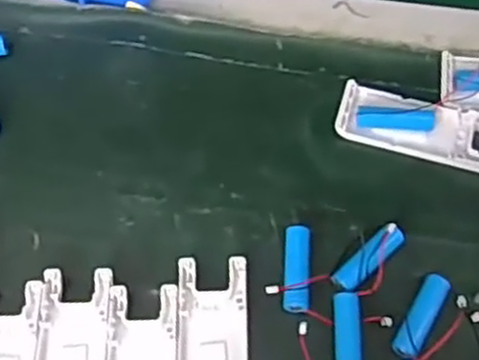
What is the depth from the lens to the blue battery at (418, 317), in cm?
41.6
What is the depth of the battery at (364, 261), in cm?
42.8
